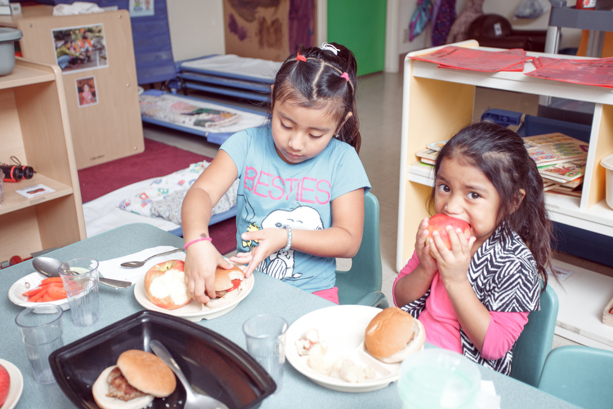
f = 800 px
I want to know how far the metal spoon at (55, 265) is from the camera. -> 1.51 m
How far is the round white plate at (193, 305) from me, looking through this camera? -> 1.39 m
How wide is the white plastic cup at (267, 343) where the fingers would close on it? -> 0.06 m
